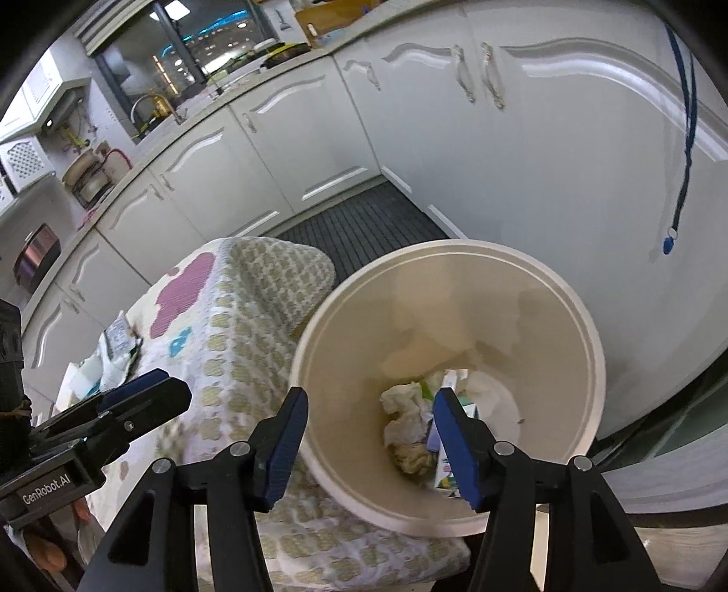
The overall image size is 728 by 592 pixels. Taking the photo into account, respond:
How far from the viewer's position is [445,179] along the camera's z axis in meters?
0.63

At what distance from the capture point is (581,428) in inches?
5.66

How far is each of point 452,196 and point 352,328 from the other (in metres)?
0.54

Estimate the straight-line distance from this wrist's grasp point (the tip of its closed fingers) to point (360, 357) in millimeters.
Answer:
200

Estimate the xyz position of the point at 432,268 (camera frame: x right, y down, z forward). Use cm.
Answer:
(7.1, -5.9, 29.3)

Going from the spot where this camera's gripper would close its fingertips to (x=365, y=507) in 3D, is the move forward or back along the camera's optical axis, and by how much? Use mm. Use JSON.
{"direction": "forward", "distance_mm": 31}

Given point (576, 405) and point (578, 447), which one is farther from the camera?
point (576, 405)

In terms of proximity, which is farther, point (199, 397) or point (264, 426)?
point (199, 397)

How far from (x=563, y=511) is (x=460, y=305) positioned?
29.4 centimetres

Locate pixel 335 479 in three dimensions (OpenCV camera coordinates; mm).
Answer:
(-23, 114, 183)

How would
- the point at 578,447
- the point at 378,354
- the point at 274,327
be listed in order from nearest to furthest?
the point at 578,447 < the point at 274,327 < the point at 378,354

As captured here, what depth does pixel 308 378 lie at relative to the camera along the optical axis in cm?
25.0

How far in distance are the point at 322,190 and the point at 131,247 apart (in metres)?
1.06

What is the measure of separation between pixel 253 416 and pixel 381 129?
1.03 meters

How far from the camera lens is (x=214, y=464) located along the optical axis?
0.213ft

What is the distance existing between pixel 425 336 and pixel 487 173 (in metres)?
0.34

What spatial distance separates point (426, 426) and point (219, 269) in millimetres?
347

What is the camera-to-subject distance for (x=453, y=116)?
16.17 inches

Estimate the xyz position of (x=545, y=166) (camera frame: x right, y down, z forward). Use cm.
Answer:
(24.2, -21.1, 27.9)

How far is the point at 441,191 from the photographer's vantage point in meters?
0.71

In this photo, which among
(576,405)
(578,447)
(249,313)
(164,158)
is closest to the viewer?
(578,447)

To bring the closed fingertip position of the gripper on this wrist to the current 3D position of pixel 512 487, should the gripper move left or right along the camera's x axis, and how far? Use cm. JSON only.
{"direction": "right", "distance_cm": 3.7}

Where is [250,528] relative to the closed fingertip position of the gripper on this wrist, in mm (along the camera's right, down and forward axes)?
(-27, 10, -82)

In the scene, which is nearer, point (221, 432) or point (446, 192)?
point (221, 432)

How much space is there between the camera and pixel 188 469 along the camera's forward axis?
65mm

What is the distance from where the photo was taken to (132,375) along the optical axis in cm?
23.8

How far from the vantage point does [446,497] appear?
26.5 centimetres
